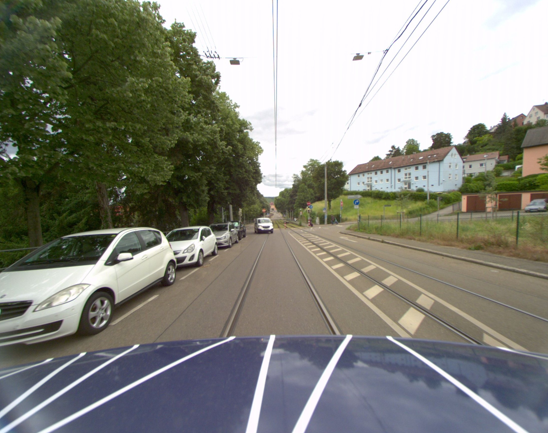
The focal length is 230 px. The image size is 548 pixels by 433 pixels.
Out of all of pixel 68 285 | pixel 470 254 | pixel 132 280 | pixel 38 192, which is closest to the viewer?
pixel 68 285

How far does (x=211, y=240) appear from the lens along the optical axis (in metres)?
10.2

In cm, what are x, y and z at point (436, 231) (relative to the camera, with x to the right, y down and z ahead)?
(949, 87, 1324)

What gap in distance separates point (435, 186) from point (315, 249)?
60666mm

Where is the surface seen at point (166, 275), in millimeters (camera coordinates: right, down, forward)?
(-2818, 1548, 5924)

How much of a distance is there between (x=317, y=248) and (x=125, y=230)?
22.3 metres

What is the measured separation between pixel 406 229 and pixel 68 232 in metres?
25.6

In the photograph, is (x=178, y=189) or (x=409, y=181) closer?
(x=178, y=189)

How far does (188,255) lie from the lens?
25.4 feet

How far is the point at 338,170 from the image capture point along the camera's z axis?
54642 mm

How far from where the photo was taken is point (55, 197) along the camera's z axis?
13.7 m

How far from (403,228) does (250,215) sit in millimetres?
47617

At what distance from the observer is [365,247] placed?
12023 mm

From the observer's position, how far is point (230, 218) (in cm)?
4425

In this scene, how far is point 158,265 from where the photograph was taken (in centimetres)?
546

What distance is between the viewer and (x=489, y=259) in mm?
8040

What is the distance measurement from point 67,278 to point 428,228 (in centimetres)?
1689

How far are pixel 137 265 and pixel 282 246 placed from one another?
30.8 feet

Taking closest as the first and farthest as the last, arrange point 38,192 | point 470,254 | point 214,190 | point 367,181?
1. point 38,192
2. point 470,254
3. point 214,190
4. point 367,181

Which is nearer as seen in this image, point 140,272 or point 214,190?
point 140,272

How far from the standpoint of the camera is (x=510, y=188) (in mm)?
38622

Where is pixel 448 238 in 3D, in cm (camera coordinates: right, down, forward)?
(880, 110, 1144)

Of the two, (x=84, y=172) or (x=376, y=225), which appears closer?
(x=84, y=172)
